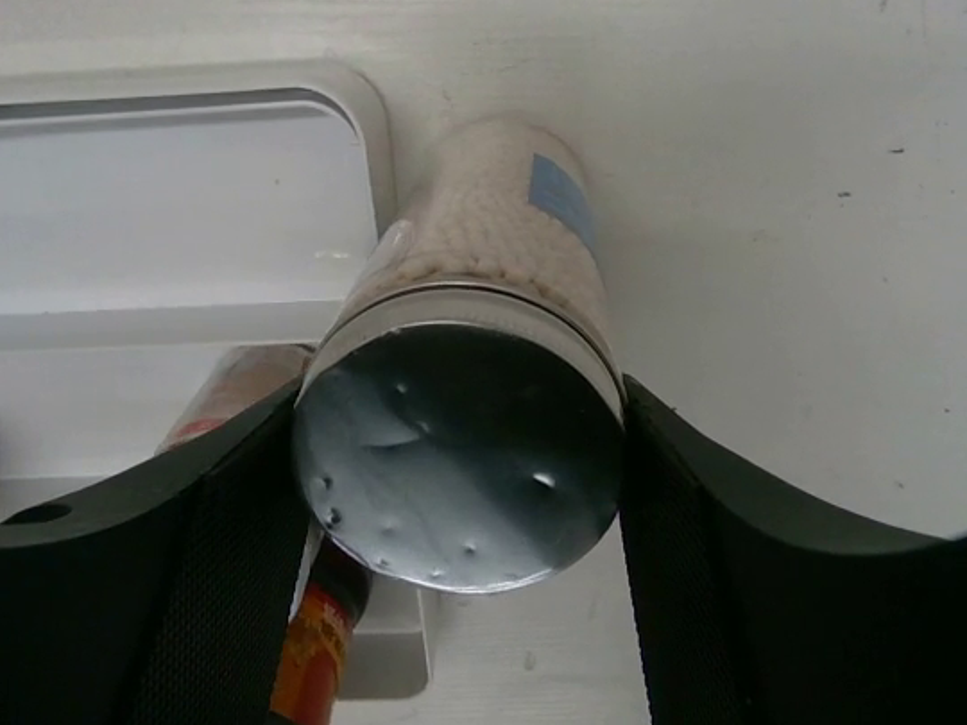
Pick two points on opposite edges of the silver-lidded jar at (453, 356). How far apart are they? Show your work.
Actual size ≈ 4.9 cm
Opposite edges: (317, 356), (609, 356)
Apparent size = 609 - 317 = 292 px
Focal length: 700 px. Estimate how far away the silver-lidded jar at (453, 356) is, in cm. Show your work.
Distance from the camera = focal length * actual size / apparent size = 700 * 4.9 / 292 = 11.7 cm
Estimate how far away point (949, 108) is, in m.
0.24
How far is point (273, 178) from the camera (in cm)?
24.7
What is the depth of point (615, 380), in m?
0.12
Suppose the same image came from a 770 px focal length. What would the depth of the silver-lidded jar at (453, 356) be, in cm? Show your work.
Distance from the camera = focal length * actual size / apparent size = 770 * 4.9 / 292 = 12.9 cm
